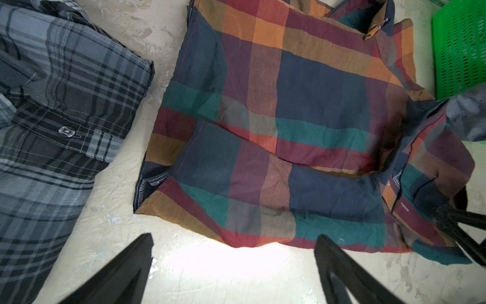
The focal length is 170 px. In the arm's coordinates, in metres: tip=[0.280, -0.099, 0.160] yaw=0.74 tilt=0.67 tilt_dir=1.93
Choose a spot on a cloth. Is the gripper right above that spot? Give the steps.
Cloth: pixel (75, 82)
Where the gripper would land: (205, 209)
Error right in the image: about -0.130 m
Error up in the image: about 0.119 m
Image right, in the arm's axes = (cos(yaw), sin(yaw)) = (cos(0.74), sin(0.74)) = (0.738, 0.674)
Image up, in the arm's axes = (-sin(yaw), cos(yaw)) = (-0.674, 0.738)
Move = error right * image right + error up * image up = -0.130 * (0.738, 0.674) + 0.119 * (-0.674, 0.738) = (-0.176, 0.000) m
Goal = tip + move = (0.280, -0.099) + (-0.176, 0.000) = (0.104, -0.099) m
Length of the move = sqrt((-0.176)^2 + 0.000^2) = 0.176 m
Lined up (within 0.02 m)? 0.176 >= 0.02, so no
